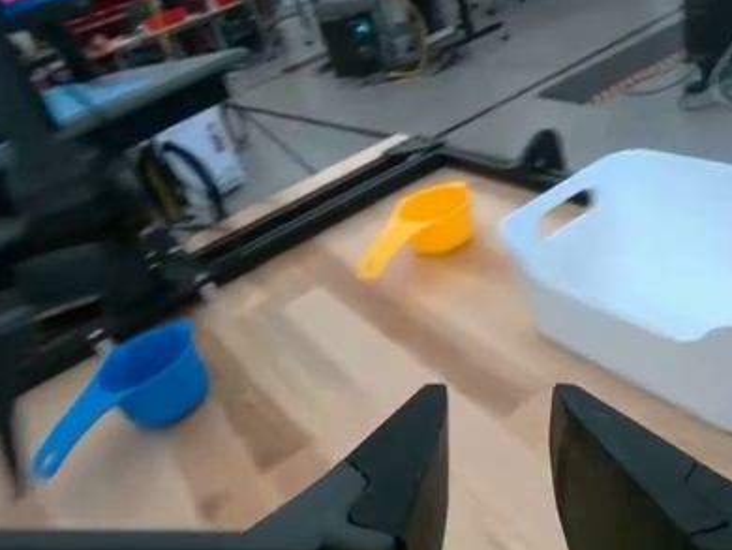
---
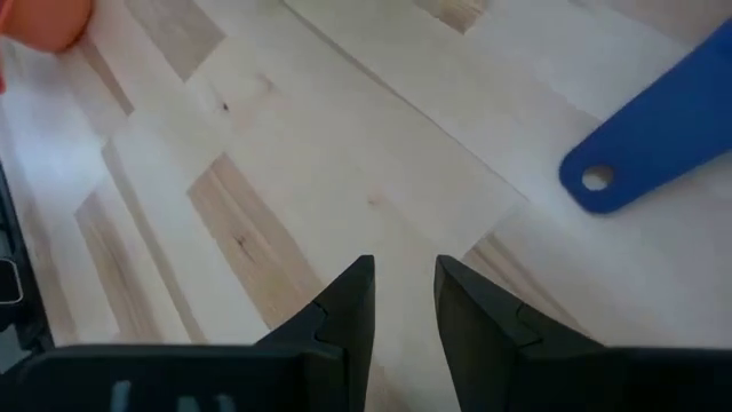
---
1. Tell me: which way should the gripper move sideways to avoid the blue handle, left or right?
left
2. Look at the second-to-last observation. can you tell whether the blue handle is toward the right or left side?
left
